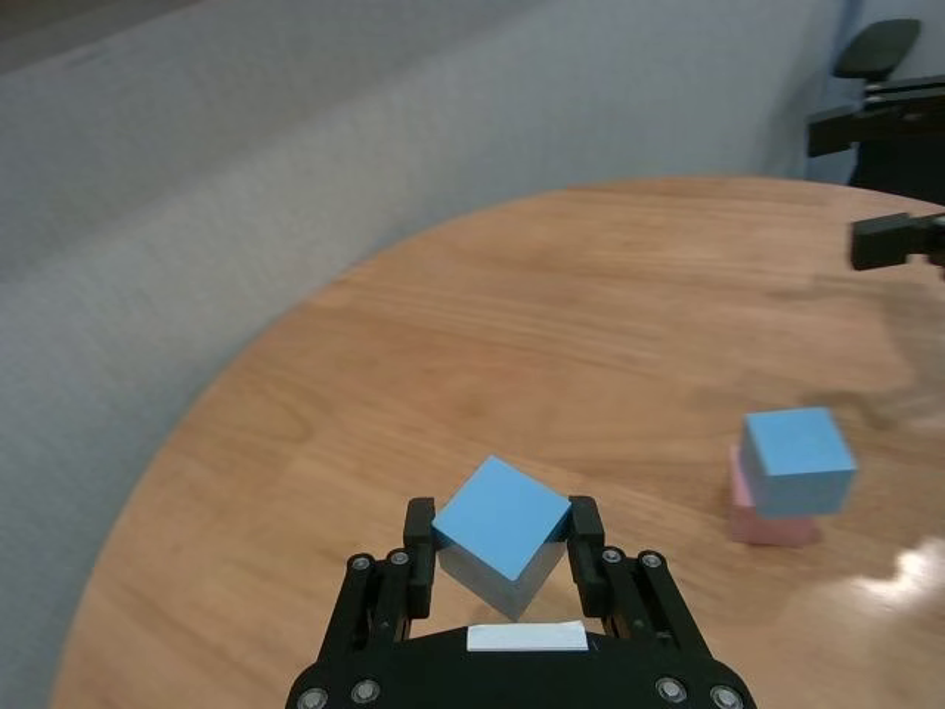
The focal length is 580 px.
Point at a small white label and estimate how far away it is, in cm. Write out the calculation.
Position in the image: (513, 635)
Edge pixels: (468, 635), (585, 635)
Apparent size = 585 − 468 = 117 px
Actual size ≈ 2.4 cm
Depth = focal length × actual size ÷ apparent size = 580 × 2.4 ÷ 117 = 11.9 cm
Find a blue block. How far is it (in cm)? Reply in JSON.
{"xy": [499, 528], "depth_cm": 16.0}
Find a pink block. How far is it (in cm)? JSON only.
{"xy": [749, 528], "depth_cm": 24.2}
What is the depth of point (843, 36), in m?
1.09
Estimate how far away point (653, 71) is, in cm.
70.3
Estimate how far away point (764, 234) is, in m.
0.40
